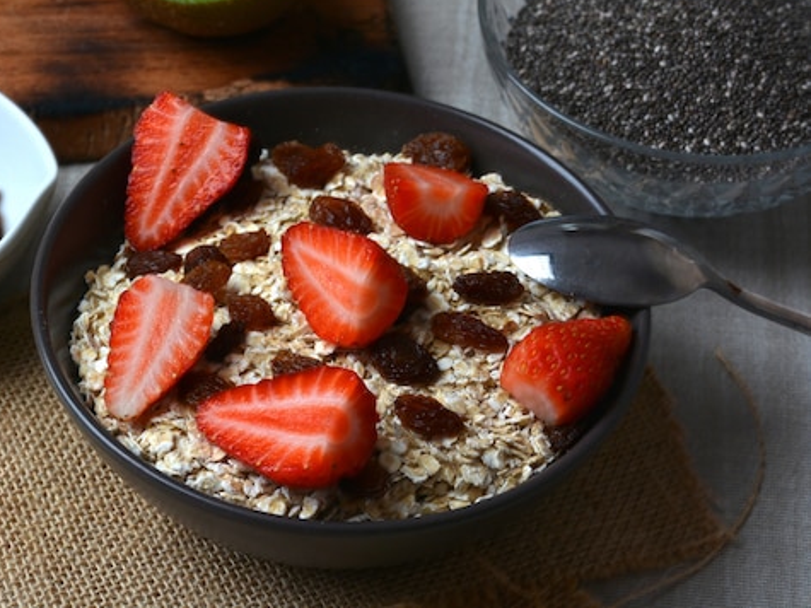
What does the red strawberry near (296, 426) measure lengthwise in centimeters? approximately 4 cm
In this image, is the red strawberry near (296, 426) narrower than 1 cm? (Y/N) N
I'd like the distance from the camera to the red strawberry near (296, 426). In centimeters, please. approximately 41 cm
